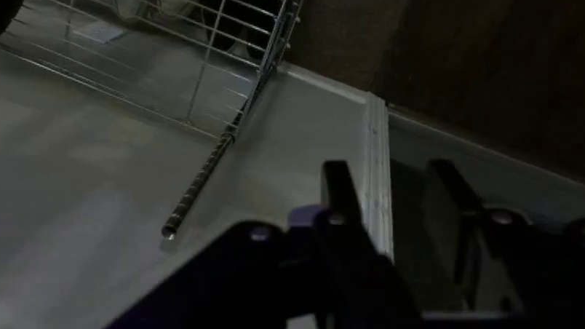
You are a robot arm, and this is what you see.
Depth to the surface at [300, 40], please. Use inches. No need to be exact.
About 54 inches from the camera.

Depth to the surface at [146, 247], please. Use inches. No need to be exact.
About 27 inches from the camera.

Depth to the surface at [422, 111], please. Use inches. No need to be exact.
About 56 inches from the camera.

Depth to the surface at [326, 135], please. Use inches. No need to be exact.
About 43 inches from the camera.

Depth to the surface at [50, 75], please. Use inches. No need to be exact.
About 38 inches from the camera.

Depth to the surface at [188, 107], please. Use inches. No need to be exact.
About 40 inches from the camera.

